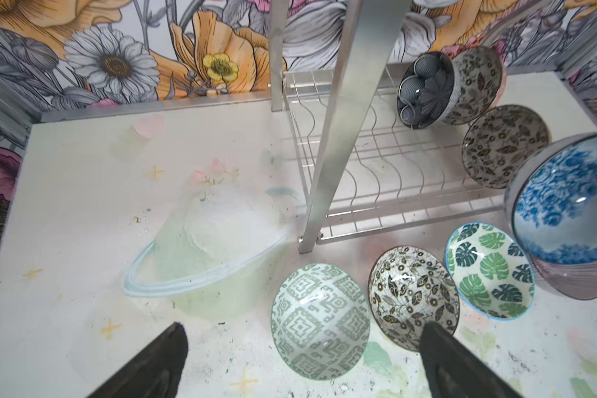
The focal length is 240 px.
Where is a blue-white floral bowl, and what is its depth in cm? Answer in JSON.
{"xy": [574, 225], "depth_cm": 23.7}
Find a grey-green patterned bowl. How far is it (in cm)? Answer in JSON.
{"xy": [487, 263], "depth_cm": 37.4}
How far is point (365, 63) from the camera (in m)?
0.101
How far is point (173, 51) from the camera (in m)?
0.410
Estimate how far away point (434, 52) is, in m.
0.387
